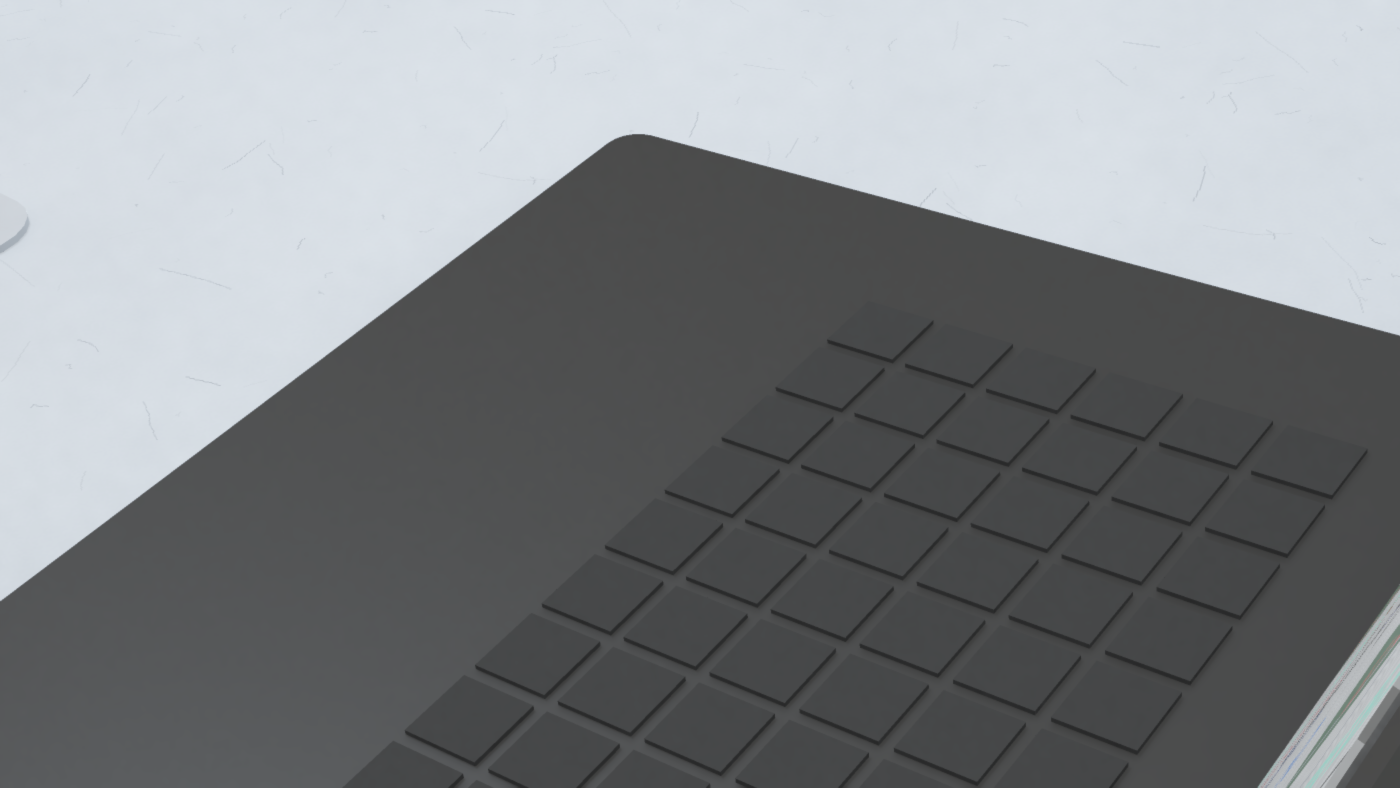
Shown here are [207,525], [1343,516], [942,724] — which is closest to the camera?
[942,724]

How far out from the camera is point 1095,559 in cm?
43.1

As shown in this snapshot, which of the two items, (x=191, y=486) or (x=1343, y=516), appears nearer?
(x=1343, y=516)

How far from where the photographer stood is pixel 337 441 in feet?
1.603

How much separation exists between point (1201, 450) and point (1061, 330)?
50mm

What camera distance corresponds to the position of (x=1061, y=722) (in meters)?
0.399

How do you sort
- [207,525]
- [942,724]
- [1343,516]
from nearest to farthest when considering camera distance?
1. [942,724]
2. [1343,516]
3. [207,525]

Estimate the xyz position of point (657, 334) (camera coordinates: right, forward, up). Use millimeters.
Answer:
(-9, 508, 13)

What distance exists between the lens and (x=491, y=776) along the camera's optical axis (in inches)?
15.92

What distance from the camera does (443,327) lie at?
51.9 cm

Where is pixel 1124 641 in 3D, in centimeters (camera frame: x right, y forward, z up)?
(7.3, 41.3, -4.3)

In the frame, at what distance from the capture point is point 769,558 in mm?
442

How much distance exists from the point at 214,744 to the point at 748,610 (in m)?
0.097

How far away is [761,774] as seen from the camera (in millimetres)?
396

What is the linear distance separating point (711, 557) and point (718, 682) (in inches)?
1.30

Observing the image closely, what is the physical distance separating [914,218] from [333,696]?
0.598 feet

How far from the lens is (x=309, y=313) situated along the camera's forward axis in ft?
1.810

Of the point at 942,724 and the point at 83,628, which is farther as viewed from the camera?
the point at 83,628

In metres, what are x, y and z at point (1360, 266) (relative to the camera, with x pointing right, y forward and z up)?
(0.144, 0.521, 0.028)

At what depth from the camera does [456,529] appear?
46.1 cm

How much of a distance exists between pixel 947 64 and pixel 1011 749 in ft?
0.860

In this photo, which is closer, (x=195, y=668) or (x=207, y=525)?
(x=195, y=668)

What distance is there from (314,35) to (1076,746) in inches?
14.18
